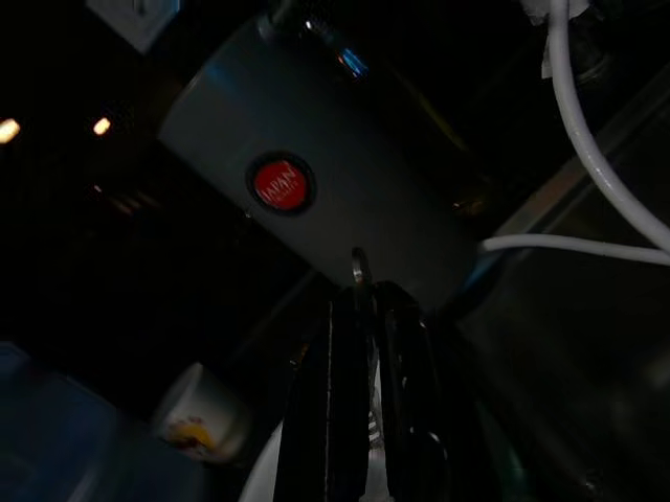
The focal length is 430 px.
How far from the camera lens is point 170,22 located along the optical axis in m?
0.383

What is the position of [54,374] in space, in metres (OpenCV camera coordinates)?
(-0.280, 0.129, 0.421)

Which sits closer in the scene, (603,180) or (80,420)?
(603,180)

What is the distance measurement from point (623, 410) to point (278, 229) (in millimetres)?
317

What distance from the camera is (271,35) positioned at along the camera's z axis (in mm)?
265

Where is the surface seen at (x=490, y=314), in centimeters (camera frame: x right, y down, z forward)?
(12.1, 5.4, 33.5)

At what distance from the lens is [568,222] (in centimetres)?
34.8

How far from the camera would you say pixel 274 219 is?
0.297 meters

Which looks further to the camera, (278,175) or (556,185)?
(556,185)

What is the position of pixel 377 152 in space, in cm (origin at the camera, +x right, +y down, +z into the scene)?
(2.9, -6.6, 30.0)

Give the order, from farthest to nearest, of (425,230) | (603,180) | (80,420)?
(80,420) → (425,230) → (603,180)

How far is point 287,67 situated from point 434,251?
0.540 feet

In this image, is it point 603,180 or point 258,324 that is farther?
point 258,324

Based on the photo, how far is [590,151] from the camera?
244 mm

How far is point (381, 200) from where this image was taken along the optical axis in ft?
0.975

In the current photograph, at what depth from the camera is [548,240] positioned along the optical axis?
0.339m

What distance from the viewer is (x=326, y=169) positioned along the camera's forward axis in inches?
11.06

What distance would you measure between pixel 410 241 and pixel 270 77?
0.145 meters

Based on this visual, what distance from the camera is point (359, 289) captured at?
102 mm

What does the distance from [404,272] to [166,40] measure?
0.984 ft

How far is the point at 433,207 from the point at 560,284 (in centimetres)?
12.2

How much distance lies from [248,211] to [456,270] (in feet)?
0.537

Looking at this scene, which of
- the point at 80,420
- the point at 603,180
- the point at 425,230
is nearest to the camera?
the point at 603,180
